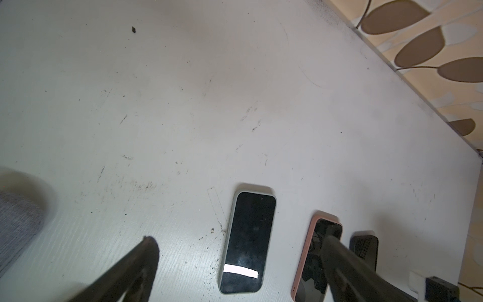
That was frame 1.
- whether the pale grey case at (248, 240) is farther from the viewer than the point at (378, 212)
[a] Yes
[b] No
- [b]
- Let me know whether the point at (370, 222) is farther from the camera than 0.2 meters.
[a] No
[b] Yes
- [b]
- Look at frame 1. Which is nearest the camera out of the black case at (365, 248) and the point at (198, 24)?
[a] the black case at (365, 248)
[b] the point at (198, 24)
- [b]
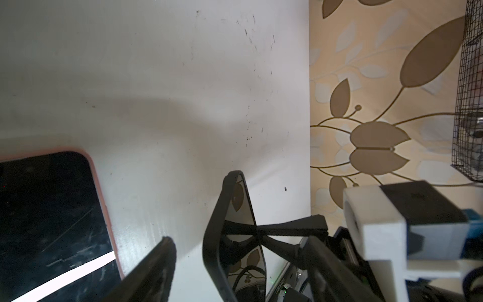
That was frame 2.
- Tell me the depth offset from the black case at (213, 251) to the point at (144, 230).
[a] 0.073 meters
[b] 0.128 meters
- [a]
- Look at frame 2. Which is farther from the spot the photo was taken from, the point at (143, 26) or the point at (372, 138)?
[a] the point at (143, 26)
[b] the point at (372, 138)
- [b]
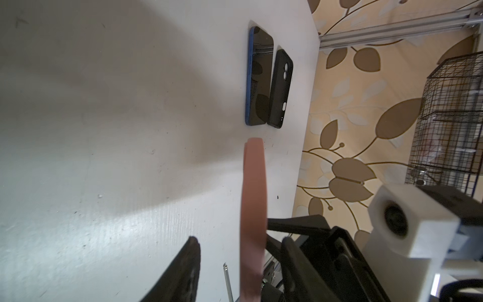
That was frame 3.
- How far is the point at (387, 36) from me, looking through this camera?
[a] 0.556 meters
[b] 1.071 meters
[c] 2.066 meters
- [a]
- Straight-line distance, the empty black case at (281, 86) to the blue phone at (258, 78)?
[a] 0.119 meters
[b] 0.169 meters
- [a]
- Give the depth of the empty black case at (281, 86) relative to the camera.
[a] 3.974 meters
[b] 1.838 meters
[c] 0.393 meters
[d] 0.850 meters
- [c]
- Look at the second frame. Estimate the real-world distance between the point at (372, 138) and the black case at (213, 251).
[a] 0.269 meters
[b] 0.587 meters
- [b]
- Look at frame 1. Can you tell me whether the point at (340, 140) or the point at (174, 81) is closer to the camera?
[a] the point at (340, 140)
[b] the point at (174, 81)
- [b]
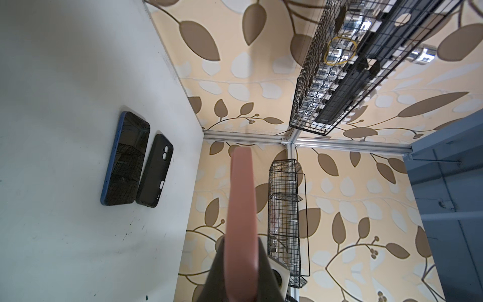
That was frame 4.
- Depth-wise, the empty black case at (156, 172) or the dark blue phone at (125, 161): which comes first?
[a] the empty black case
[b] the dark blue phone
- [b]
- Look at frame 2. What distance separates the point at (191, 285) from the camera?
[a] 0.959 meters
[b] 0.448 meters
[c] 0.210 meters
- [c]
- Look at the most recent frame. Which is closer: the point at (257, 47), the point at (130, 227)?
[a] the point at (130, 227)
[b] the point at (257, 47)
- [a]
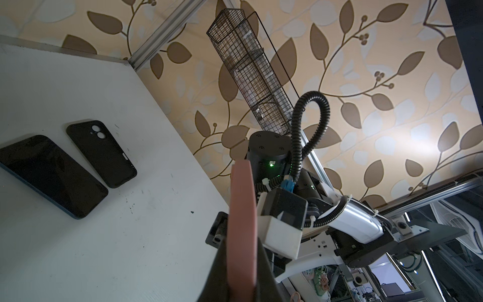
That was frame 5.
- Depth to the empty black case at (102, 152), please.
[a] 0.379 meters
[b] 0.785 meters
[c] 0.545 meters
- [a]
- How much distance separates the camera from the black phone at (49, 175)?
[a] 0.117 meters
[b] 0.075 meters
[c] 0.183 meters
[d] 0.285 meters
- [d]
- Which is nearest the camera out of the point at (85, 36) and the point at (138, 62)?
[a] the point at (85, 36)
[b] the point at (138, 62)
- [a]
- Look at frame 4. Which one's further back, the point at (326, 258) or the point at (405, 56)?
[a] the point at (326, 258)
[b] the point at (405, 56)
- [a]
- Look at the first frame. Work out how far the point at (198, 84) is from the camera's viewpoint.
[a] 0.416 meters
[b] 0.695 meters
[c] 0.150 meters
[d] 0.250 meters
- [d]
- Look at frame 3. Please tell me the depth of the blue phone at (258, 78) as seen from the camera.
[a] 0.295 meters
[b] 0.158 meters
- [a]
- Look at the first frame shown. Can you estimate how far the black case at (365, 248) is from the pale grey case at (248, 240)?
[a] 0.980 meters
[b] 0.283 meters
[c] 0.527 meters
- [b]
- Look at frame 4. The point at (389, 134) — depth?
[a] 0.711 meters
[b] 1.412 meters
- [a]
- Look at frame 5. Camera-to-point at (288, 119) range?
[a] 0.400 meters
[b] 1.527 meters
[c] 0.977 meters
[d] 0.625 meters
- [d]
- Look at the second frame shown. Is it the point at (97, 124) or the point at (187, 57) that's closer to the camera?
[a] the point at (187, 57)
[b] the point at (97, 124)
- [b]
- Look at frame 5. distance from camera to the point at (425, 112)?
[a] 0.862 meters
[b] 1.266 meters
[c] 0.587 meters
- [c]
